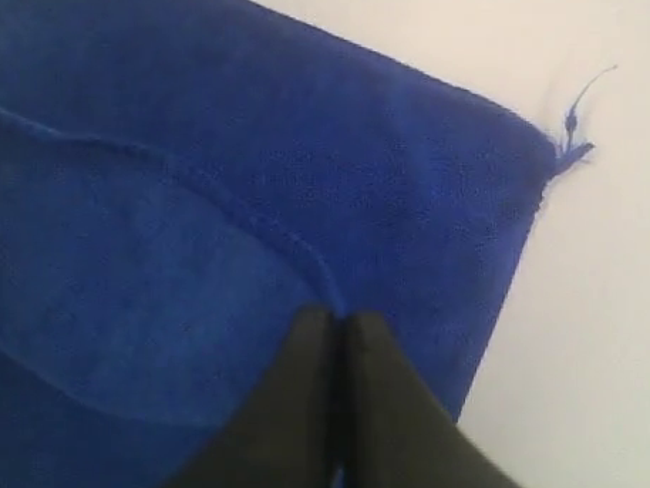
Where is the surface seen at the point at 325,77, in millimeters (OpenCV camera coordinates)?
(0, -77, 320)

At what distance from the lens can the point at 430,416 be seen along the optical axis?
0.086 metres

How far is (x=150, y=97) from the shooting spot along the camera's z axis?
0.322 metres

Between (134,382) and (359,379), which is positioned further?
(134,382)

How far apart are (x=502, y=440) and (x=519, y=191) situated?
0.102 metres

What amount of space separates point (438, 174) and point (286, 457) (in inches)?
9.46

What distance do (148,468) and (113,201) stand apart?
0.373ft

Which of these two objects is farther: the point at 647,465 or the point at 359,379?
the point at 647,465

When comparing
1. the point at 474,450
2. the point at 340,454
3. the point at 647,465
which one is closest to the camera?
the point at 474,450

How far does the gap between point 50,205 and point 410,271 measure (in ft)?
0.537

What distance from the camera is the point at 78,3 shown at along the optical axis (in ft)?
1.109

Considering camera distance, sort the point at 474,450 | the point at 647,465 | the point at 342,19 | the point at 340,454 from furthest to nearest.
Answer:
the point at 342,19, the point at 647,465, the point at 340,454, the point at 474,450

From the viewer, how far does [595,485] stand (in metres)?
0.274

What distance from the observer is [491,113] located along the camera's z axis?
0.312m

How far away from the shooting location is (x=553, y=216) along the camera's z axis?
30.0 cm

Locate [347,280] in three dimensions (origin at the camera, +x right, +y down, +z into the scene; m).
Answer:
(0.009, 0.015, 0.294)

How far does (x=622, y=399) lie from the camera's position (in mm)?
281

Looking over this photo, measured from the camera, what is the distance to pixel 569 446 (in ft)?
0.913

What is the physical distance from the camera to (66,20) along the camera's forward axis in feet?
1.101

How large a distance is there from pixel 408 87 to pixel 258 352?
135mm

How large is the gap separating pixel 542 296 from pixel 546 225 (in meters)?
0.031

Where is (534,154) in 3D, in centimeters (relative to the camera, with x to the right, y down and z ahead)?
(9.2, -4.0, 30.6)

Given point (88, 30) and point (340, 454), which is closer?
point (340, 454)
